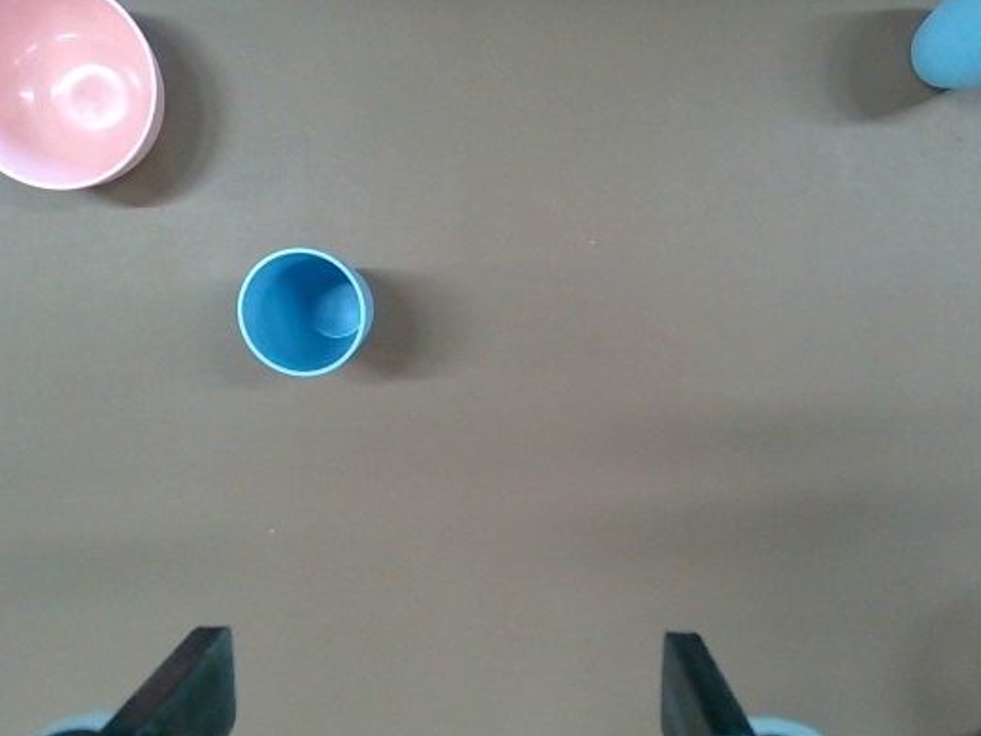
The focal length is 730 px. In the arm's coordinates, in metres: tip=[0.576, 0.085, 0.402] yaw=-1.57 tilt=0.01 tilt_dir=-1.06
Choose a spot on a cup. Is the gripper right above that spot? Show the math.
Cup: pixel (302, 301)
Where the gripper would land: (478, 403)
Gap right in the picture ≈ -0.129 m
Gap up in the picture ≈ 0.081 m
Picture right, in the arm's axes = (cos(yaw), sin(yaw)) = (cos(-1.57), sin(-1.57)) = (0.001, -1.000)
Picture up, in the arm's axes = (-sin(yaw), cos(yaw)) = (1.000, 0.001)
Move = gap right × picture right + gap up × picture up = -0.129 × (0.001, -1.000) + 0.081 × (1.000, 0.001) = (0.081, 0.129) m
Target = tip + move = (0.576, 0.085) + (0.081, 0.129) = (0.657, 0.214) m
Length of the move = √(0.081² + 0.129²) = 0.152 m
Lined up (within 0.02 m)? 0.152 ≥ 0.02, so no
